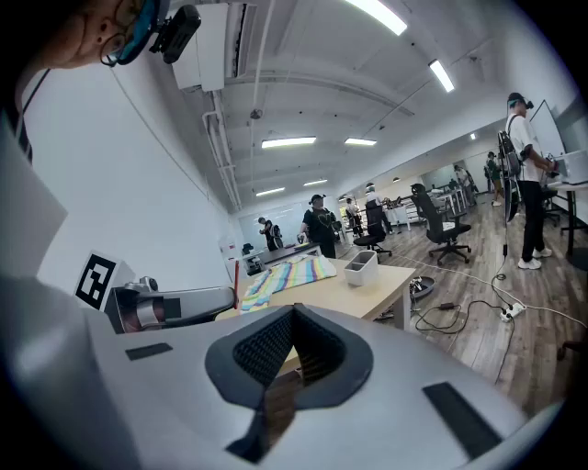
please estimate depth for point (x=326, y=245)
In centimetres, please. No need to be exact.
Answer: 241
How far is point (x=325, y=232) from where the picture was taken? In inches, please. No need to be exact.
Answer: 94
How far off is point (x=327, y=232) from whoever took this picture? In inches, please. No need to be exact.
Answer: 94
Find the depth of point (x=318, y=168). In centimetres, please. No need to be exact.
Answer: 593
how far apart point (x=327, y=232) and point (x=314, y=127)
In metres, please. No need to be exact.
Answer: 3.11
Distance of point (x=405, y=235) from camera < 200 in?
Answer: Yes.
